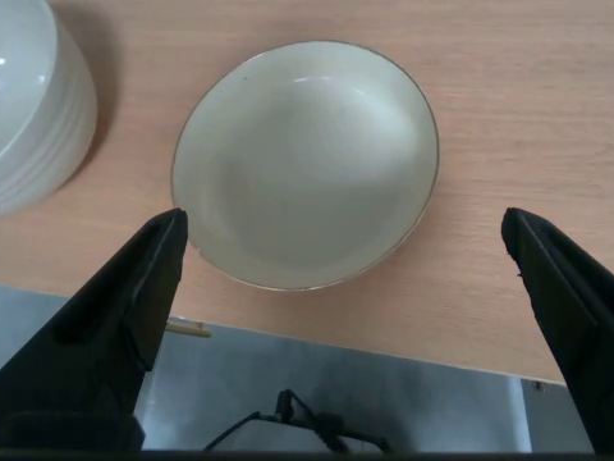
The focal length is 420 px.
true distance the spot at (416, 282) to the spot at (435, 416): 79.8 centimetres
the spot at (435, 416) depth estimate: 87.6 centimetres
the spot at (115, 24) camera distance: 32.2 centimetres
measured depth of the spot at (485, 71): 23.3 centimetres
the spot at (420, 53) camera range: 24.8 centimetres
the spot at (347, 324) z-depth: 20.2 centimetres
